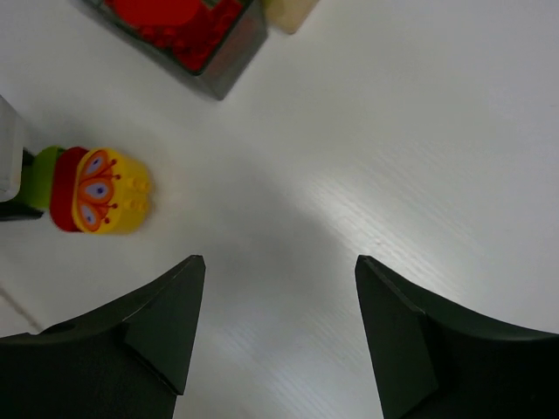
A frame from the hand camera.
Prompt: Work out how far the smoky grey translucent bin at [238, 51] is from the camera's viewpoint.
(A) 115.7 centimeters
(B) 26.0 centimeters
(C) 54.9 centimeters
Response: (B) 26.0 centimeters

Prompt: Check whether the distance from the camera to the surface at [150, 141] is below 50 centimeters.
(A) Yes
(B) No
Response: (A) Yes

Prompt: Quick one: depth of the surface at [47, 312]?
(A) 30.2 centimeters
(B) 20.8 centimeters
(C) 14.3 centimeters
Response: (A) 30.2 centimeters

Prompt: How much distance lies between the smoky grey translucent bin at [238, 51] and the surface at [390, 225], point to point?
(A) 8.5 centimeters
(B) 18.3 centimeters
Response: (B) 18.3 centimeters

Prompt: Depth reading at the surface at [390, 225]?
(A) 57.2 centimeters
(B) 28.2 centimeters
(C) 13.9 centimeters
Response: (B) 28.2 centimeters

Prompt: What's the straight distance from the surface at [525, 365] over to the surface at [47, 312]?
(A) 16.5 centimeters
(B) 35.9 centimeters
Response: (B) 35.9 centimeters

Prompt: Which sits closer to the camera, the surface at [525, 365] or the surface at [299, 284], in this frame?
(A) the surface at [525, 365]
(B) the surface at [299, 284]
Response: (A) the surface at [525, 365]

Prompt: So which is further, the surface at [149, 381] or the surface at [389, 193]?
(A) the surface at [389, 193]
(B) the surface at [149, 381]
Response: (A) the surface at [389, 193]

